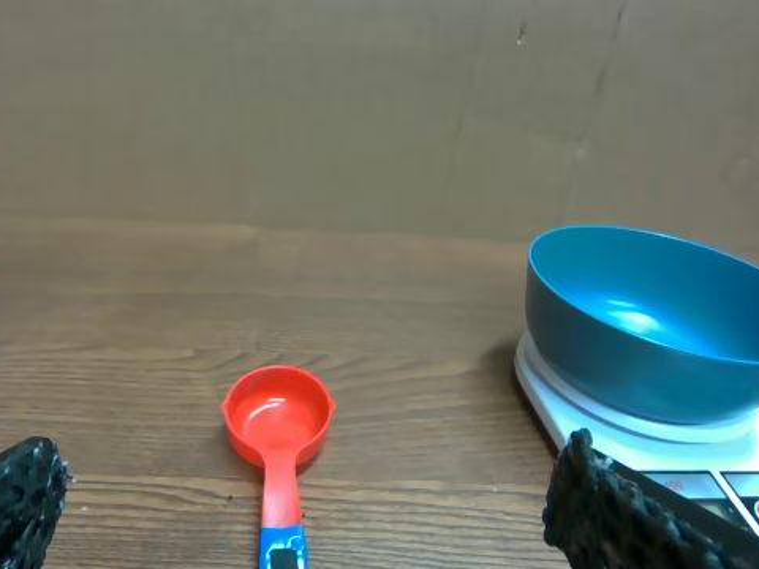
### On a centred gripper, which side is a bumper pad against the bowl at 669,324 least needed, right or left?
Left

### To spot the bowl at 669,324 near the end of an edge-to-edge sweep of the photo, should the sweep begin at the right or left edge?
Left

